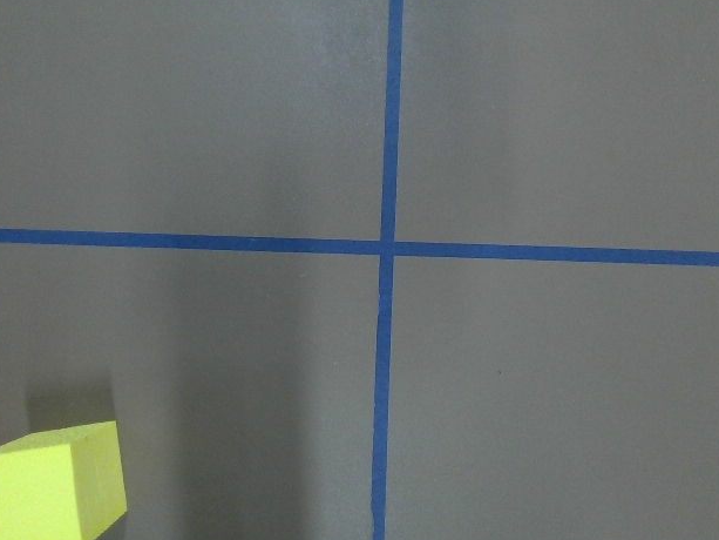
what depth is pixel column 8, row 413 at Approximately 378 millimeters.
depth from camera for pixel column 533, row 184 Approximately 384 millimeters.
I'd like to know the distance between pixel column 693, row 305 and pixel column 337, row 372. Approximately 256 millimeters.
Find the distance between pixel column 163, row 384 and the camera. Approximately 379 millimeters.
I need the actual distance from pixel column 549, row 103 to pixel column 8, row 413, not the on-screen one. Approximately 440 millimeters.
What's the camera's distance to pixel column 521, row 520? Approximately 378 millimeters.
